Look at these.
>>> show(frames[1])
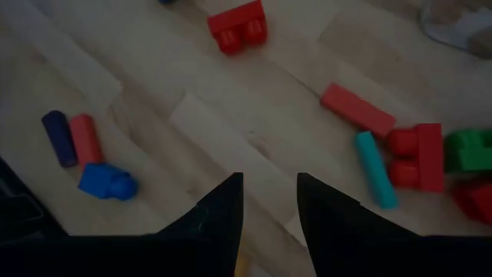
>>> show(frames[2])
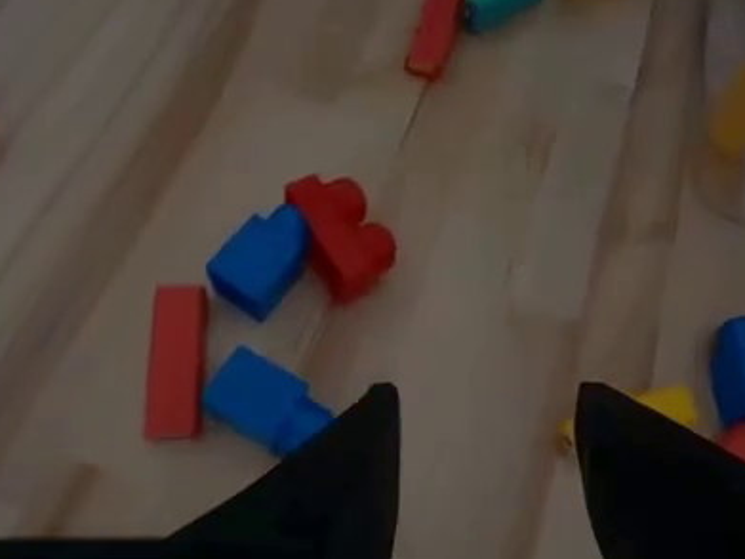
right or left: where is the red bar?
left
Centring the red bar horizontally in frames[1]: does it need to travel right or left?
right
